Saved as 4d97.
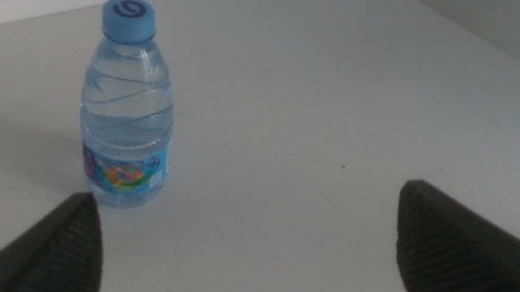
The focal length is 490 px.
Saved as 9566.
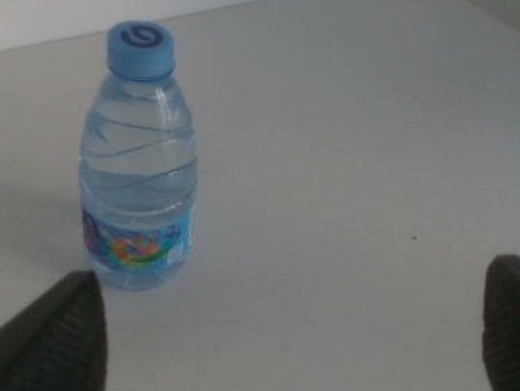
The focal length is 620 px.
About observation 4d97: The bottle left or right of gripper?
left
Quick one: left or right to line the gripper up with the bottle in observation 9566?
left
